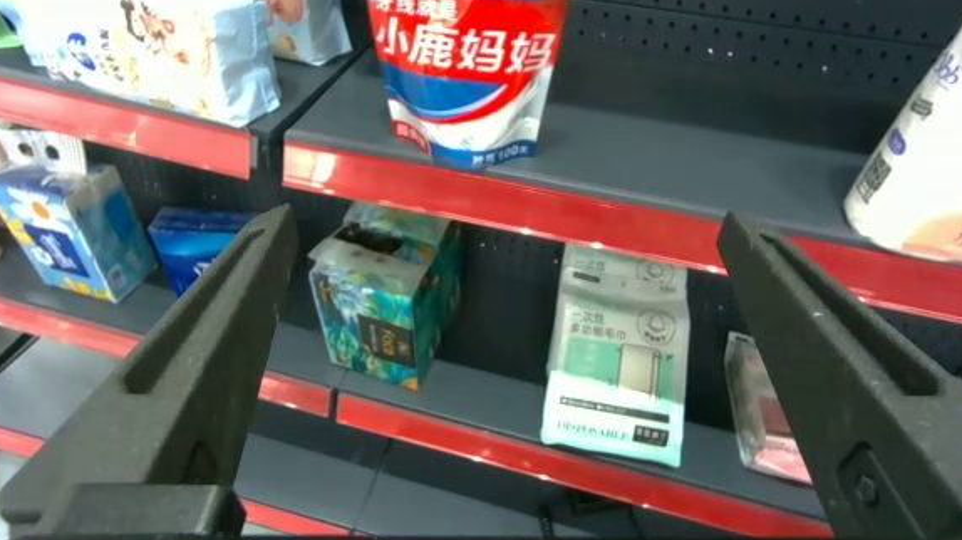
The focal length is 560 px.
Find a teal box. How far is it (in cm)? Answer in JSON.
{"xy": [66, 212], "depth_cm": 69.9}
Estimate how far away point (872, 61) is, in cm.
56.9
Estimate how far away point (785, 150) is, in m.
0.495
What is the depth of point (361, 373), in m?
0.734
